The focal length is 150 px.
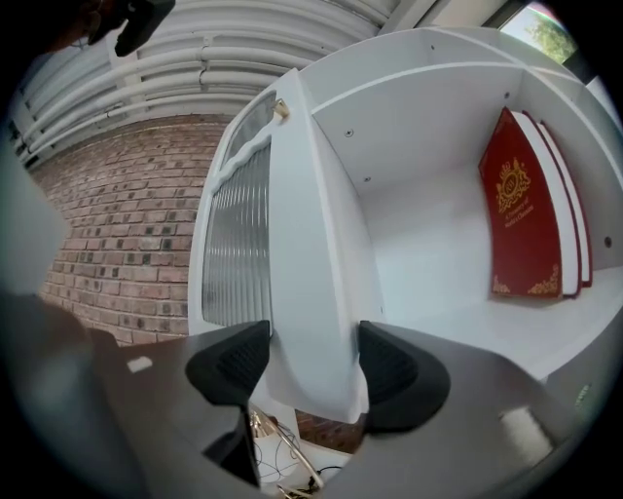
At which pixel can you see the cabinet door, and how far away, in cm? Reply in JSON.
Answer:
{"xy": [293, 245], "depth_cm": 10.9}

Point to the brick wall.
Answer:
[128,225]

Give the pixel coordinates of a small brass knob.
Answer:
(280, 110)

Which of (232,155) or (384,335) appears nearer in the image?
(384,335)

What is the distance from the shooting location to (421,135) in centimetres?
18.3

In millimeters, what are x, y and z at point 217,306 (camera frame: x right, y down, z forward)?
(-111, 68, 150)

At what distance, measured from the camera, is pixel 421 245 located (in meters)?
0.268

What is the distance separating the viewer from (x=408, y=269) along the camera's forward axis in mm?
276

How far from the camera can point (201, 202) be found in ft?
0.913

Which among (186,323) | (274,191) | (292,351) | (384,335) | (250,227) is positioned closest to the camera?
(384,335)

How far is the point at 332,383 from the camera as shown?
73 mm

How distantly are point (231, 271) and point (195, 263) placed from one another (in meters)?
0.133

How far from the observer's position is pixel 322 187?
120 millimetres

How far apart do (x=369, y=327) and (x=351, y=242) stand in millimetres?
70

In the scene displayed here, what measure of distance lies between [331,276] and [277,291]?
5.2cm

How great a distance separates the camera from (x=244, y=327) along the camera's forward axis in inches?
3.14

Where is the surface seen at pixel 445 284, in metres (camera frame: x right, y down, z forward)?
(0.266, 0.070, 0.230)

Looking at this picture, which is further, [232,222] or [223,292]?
[232,222]

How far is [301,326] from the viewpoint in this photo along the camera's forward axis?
9.2cm

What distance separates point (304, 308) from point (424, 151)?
343 mm
